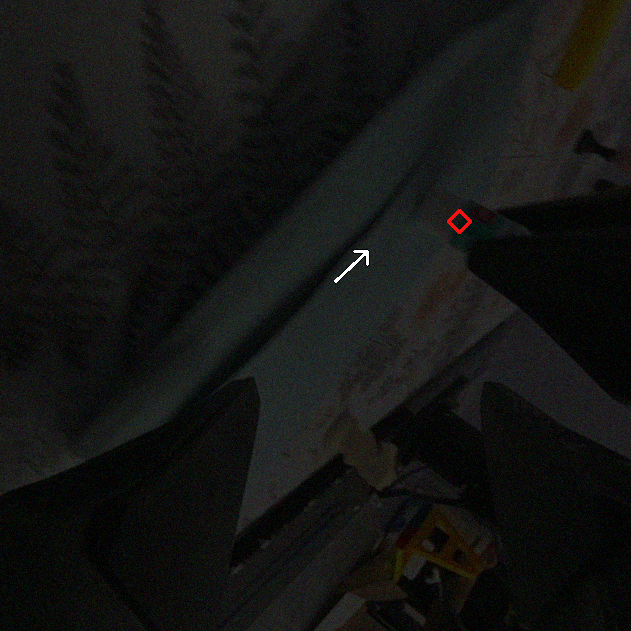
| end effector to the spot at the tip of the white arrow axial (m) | 0.067 |
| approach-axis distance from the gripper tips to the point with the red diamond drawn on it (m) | 0.085 |
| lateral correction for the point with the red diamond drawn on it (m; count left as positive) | -0.034 |
